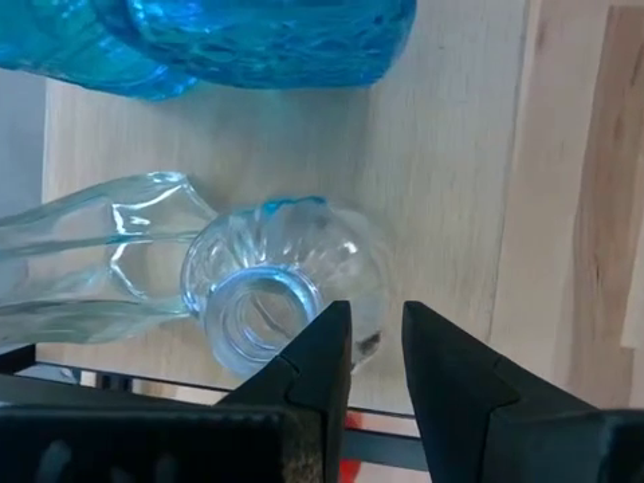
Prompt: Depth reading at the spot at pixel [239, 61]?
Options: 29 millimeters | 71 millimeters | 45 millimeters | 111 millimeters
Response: 111 millimeters

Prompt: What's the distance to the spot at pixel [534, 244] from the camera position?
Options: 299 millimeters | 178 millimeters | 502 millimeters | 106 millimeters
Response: 299 millimeters

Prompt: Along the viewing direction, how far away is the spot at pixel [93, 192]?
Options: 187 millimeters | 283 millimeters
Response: 187 millimeters

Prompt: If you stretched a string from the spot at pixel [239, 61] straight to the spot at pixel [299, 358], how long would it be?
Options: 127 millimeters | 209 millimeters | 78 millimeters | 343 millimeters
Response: 78 millimeters

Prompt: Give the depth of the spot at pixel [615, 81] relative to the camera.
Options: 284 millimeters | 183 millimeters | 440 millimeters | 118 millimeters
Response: 284 millimeters

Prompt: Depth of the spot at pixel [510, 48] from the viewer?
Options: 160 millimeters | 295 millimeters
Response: 160 millimeters

